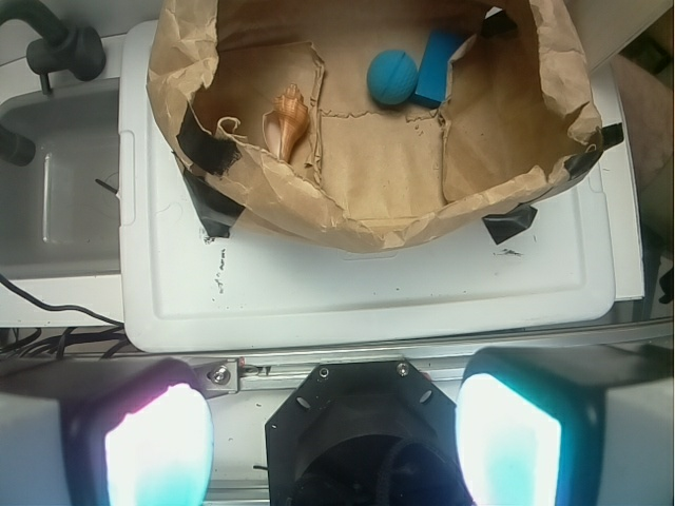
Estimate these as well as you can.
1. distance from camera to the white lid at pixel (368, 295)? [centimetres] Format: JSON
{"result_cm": 27.4}
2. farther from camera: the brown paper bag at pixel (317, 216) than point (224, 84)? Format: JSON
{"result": false}
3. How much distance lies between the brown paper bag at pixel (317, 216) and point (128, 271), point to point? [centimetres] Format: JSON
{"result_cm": 20.4}
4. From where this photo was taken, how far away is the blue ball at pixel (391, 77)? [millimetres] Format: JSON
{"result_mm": 261}
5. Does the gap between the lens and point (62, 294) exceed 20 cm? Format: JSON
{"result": true}
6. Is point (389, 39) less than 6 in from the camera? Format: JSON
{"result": false}
